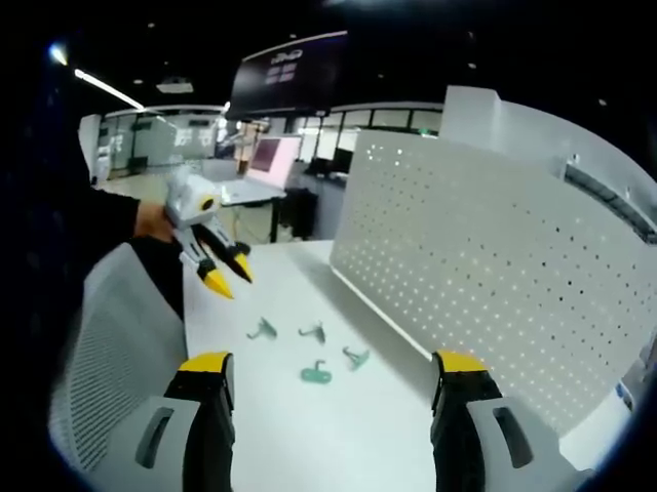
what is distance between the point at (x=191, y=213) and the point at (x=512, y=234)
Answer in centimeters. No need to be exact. About 45cm.
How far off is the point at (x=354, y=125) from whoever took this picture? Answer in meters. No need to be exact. 4.36m or so.
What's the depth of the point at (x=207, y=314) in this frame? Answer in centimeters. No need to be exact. It's 34cm away.
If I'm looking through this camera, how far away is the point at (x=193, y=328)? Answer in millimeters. 300mm from the camera.
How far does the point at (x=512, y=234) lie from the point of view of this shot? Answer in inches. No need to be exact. It's 9in away.
